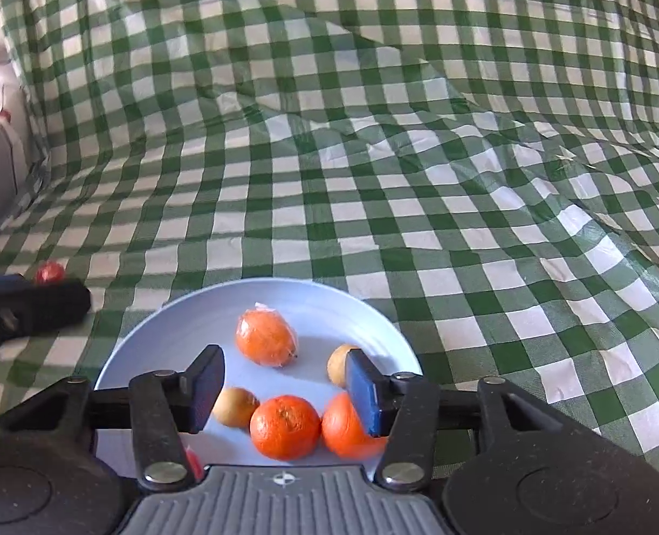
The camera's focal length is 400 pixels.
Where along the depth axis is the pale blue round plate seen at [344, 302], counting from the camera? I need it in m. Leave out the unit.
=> 0.279
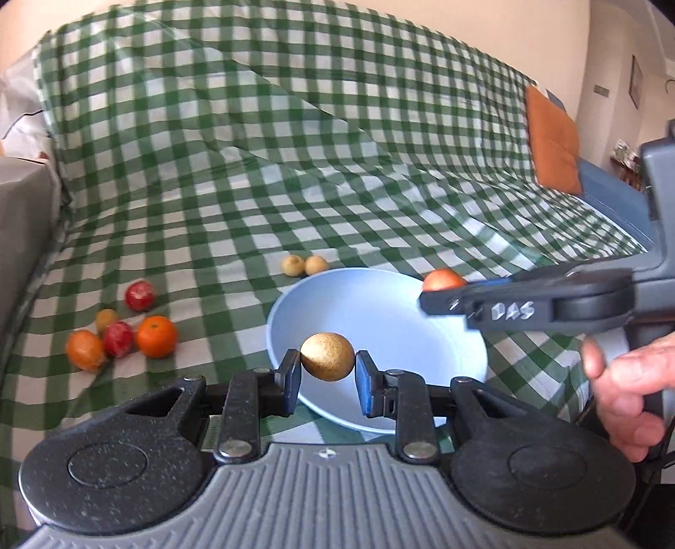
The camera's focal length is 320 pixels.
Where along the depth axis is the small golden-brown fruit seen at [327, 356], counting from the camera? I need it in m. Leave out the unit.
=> 0.143
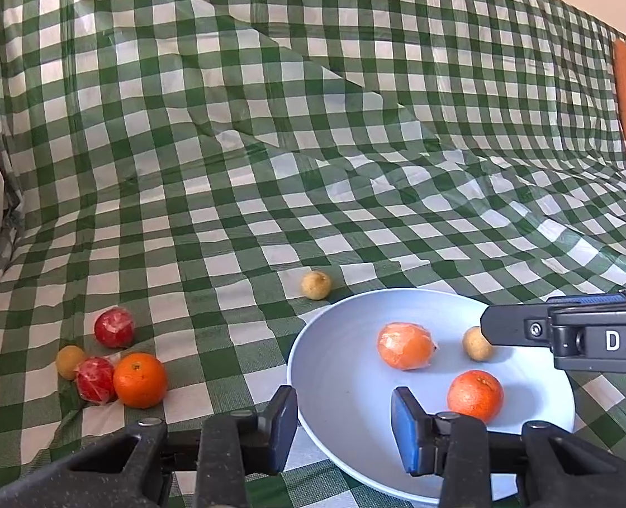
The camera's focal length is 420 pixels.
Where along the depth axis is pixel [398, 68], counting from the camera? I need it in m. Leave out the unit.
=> 0.668
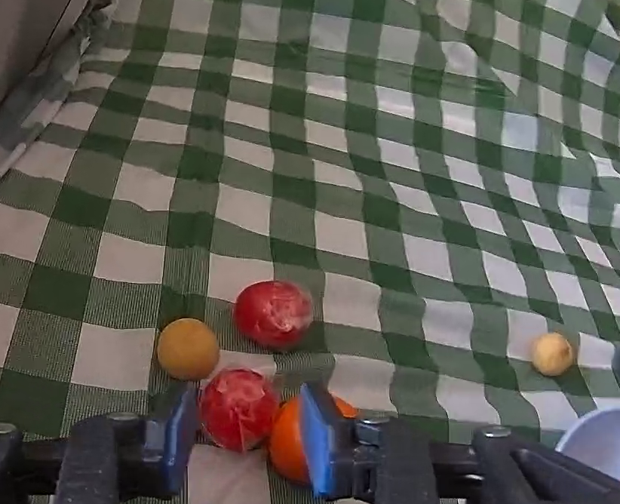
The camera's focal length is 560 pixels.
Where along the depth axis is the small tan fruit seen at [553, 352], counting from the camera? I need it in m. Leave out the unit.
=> 0.314
